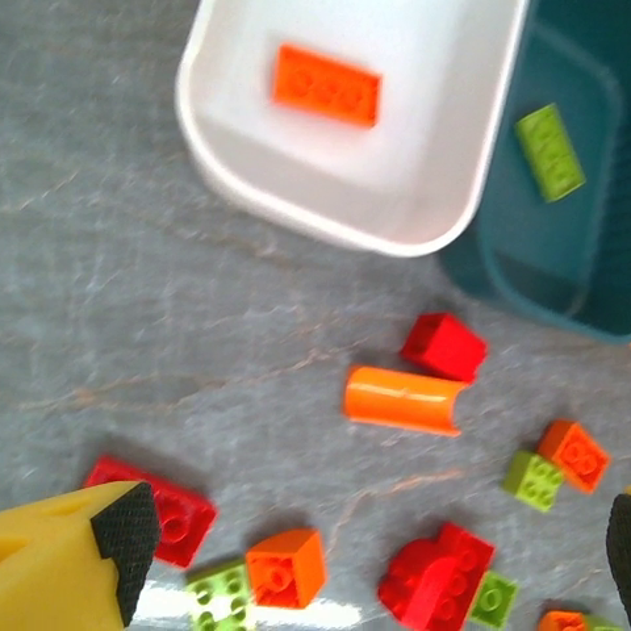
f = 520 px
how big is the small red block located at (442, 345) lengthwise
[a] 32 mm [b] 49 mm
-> [b]
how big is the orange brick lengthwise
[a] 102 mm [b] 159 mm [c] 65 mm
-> [c]
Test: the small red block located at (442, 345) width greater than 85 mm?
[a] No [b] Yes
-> [a]
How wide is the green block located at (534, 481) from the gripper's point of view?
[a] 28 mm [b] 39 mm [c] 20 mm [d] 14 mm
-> [b]
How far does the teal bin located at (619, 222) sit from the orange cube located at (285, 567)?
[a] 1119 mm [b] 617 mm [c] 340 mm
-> [c]
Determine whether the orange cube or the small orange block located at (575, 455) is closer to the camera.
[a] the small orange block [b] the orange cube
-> [b]
